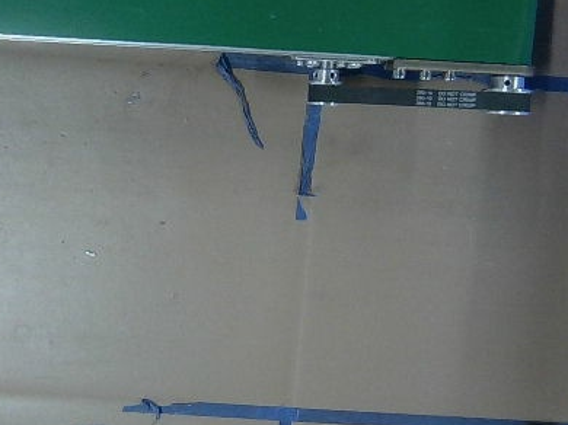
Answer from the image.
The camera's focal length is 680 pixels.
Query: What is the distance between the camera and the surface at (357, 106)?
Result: It's 0.445 m away.
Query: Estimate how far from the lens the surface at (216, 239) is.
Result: Looks like 0.454 m.
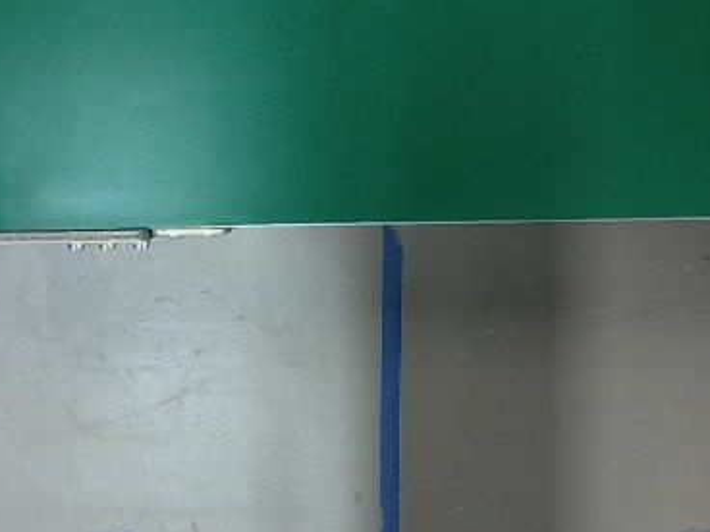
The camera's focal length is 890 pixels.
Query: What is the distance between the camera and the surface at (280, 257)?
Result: It's 0.460 m away.
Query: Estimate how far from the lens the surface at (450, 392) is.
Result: Looks like 0.474 m.
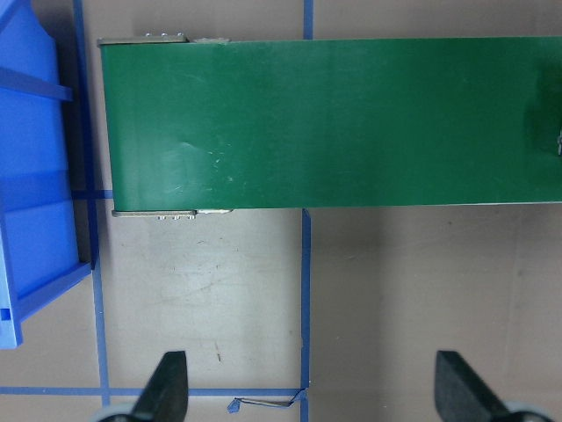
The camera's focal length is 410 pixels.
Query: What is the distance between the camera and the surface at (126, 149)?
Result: It's 0.378 m away.
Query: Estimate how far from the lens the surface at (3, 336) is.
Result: Looks like 0.330 m.
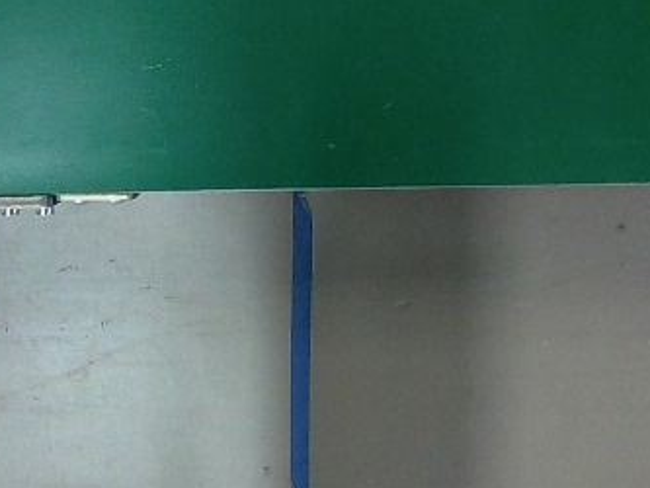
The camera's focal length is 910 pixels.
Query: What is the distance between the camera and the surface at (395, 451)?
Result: It's 0.484 m away.
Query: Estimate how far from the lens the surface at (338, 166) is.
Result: Looks like 0.382 m.
